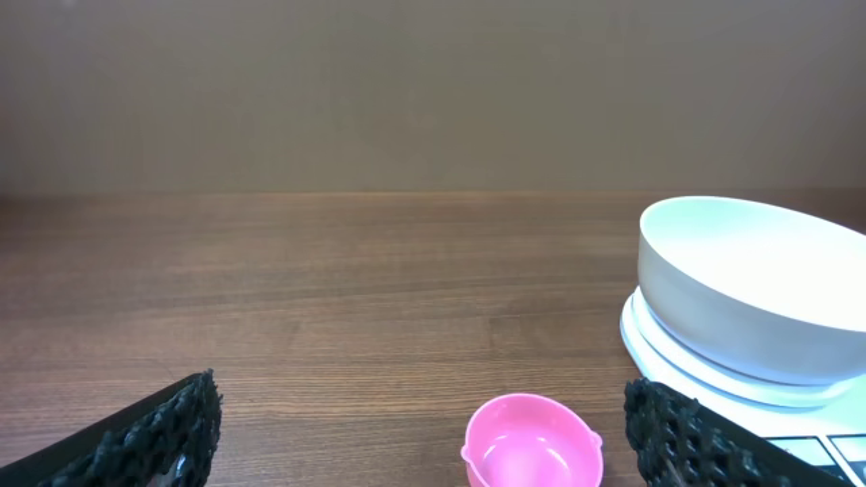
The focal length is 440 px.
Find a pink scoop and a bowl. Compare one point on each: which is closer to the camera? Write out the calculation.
Pink scoop: pixel (533, 447), depth ≈ 27.1 cm
Bowl: pixel (753, 268), depth ≈ 35.4 cm
Compare the depths: 27.1 < 35.4
Closer to the camera: pink scoop
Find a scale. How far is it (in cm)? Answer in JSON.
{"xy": [807, 418], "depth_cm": 26.7}
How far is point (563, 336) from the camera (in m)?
0.36
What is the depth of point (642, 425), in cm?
9.5
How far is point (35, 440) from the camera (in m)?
0.27
